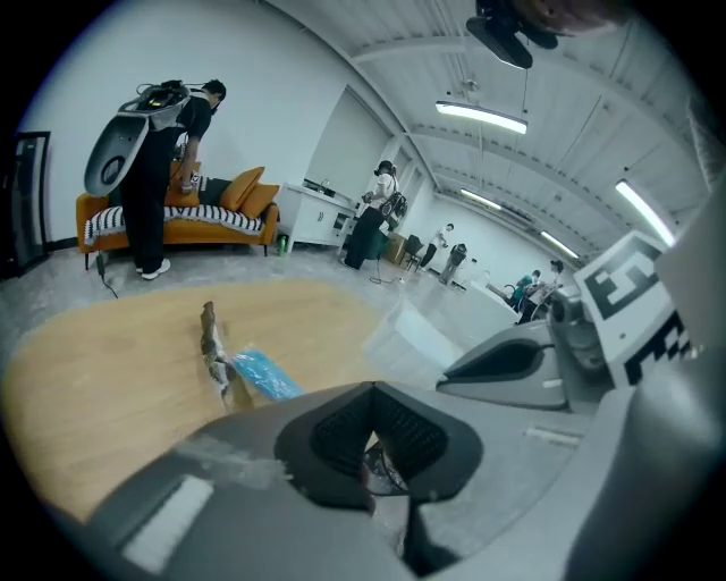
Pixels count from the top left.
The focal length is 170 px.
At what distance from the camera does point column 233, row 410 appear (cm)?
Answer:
17.4 cm
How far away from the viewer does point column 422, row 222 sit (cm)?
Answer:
508.5 cm
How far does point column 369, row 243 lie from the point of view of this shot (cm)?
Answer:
225.1 cm
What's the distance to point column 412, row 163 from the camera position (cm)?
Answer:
342.4 cm
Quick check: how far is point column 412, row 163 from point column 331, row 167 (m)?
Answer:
2.310 m
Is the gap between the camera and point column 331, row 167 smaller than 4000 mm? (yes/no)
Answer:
yes
